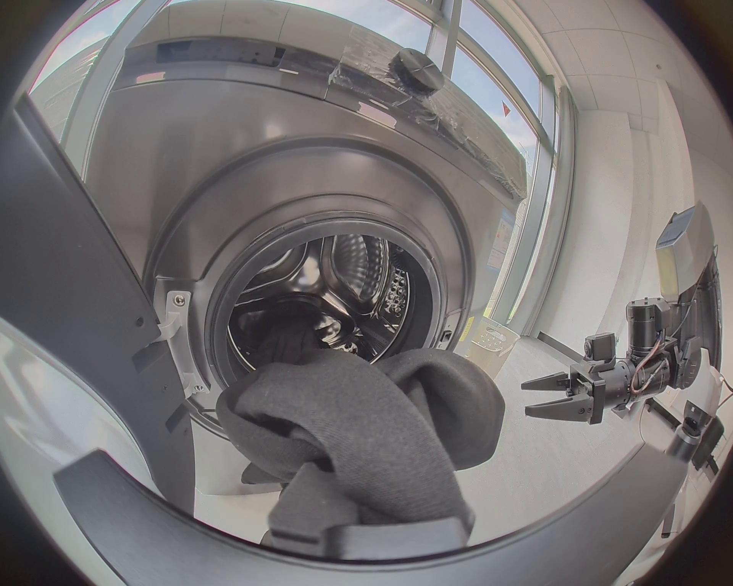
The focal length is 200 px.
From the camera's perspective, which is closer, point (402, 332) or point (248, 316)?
point (402, 332)

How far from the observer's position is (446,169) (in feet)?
0.655

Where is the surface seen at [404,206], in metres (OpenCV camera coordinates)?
(0.043, -0.093, 0.206)

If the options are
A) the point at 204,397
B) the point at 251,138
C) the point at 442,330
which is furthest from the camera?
the point at 442,330

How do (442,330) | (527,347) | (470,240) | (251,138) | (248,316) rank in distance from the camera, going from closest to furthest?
(251,138), (470,240), (442,330), (248,316), (527,347)

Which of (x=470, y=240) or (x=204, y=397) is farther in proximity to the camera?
(x=470, y=240)

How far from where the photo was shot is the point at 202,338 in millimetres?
160

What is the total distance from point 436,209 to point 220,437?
0.429 m

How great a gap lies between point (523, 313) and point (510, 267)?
0.486 meters

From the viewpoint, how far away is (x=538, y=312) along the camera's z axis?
1618 mm

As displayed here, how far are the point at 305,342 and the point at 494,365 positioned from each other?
704mm

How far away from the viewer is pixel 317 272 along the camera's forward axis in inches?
19.22

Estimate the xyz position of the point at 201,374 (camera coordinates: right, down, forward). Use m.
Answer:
(-0.182, 0.092, 0.171)

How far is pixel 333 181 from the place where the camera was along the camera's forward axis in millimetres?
164

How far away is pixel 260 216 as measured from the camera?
15.0cm

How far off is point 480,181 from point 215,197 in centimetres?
30.7

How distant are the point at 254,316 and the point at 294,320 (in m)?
0.121

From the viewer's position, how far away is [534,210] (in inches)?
56.85

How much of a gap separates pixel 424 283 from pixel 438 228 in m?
0.078

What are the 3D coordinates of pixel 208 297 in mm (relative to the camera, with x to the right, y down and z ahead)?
(-144, 5, 153)

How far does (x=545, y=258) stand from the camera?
1.501 meters

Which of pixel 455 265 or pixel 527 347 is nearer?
pixel 455 265

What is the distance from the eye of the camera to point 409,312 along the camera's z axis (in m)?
0.344
